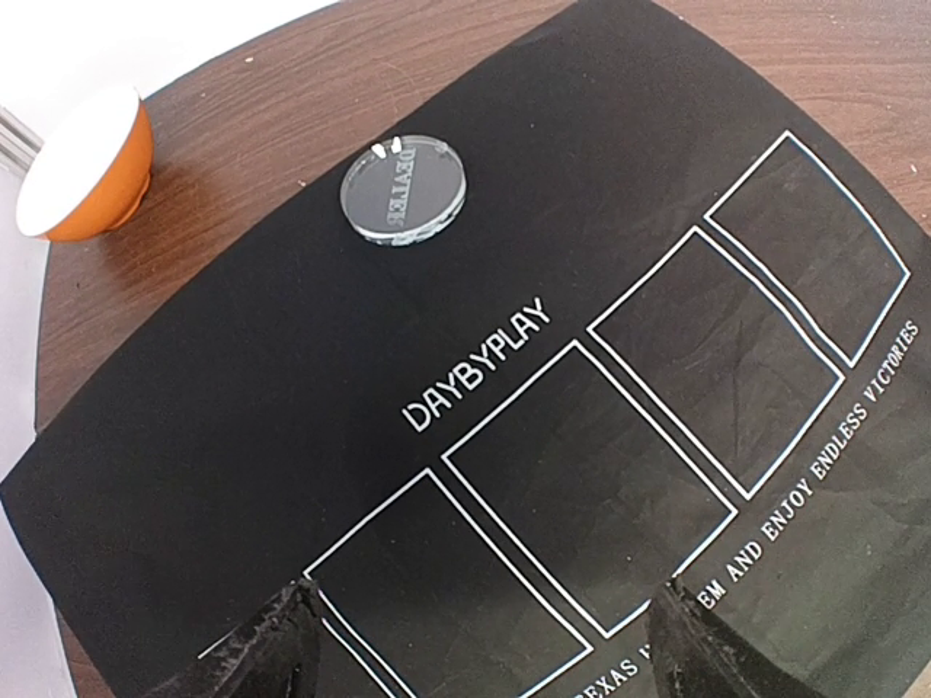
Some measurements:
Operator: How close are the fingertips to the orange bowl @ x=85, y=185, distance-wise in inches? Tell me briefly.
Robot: I'd put it at 11.8 in.
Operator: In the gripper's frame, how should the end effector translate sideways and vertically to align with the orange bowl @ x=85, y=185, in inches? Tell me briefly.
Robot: Move 9.1 in left and 3.7 in up.
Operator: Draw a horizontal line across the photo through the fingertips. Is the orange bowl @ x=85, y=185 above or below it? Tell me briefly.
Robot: In the photo, the orange bowl @ x=85, y=185 is above the fingertips.
